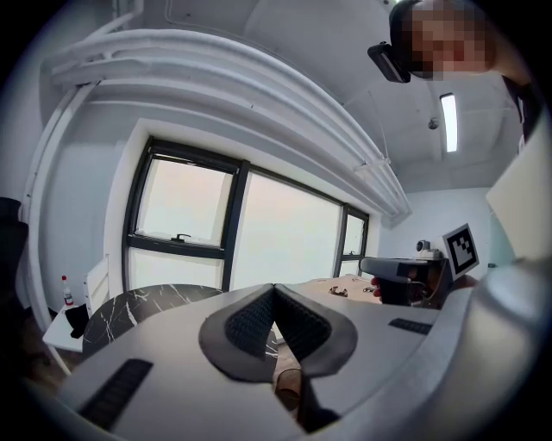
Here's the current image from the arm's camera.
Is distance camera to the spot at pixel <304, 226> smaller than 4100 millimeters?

Yes.

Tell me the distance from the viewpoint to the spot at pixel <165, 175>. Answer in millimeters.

918 millimeters.

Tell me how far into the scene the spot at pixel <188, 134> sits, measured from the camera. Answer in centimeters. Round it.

80 centimeters.

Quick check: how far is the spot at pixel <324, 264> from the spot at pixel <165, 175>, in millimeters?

2216 millimeters.

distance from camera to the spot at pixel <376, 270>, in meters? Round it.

0.17 meters.

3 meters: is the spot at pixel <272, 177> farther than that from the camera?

No.

